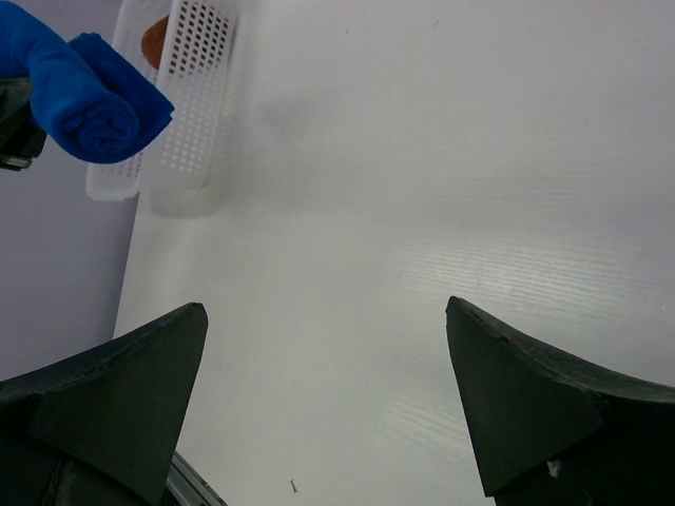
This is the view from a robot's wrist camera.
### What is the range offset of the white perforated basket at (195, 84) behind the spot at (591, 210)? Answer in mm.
317

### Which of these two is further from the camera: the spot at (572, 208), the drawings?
not in frame

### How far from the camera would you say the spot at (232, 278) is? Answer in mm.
522

